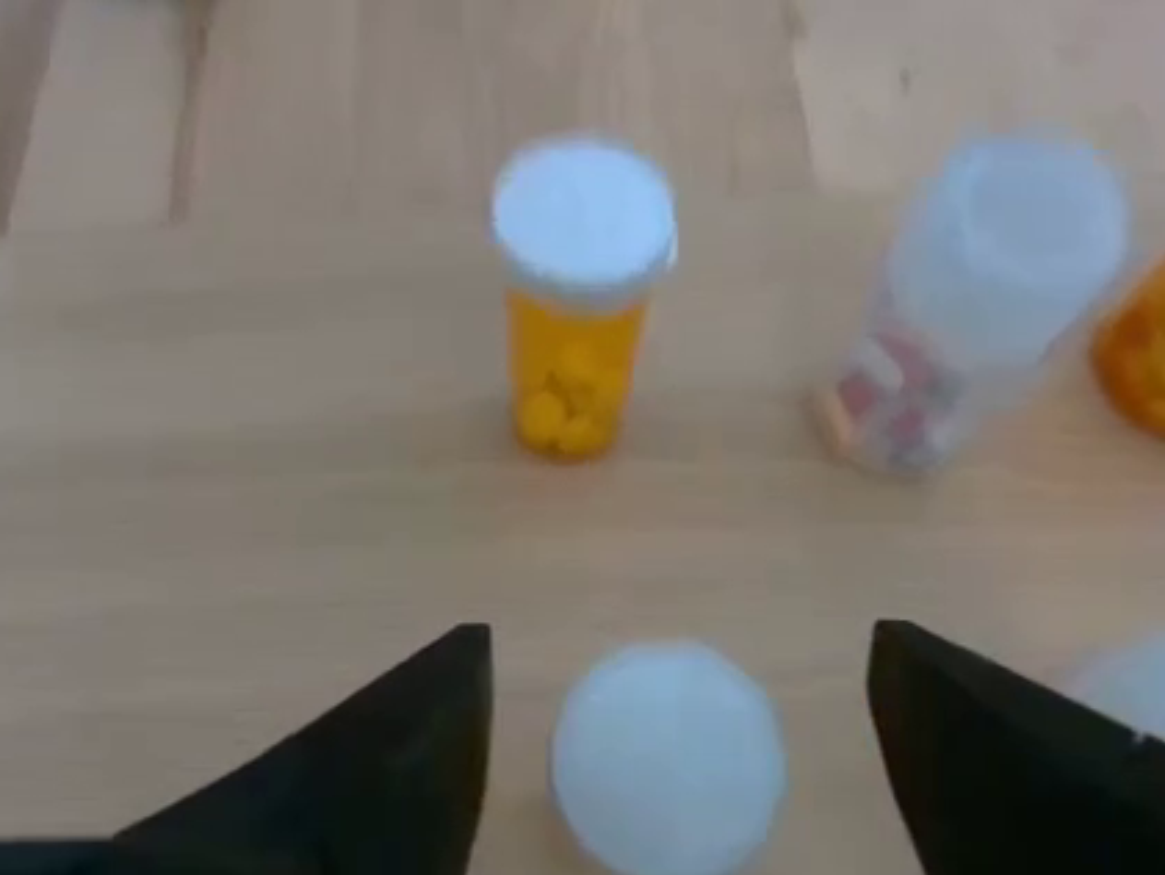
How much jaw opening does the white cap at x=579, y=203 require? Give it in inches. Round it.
1 in

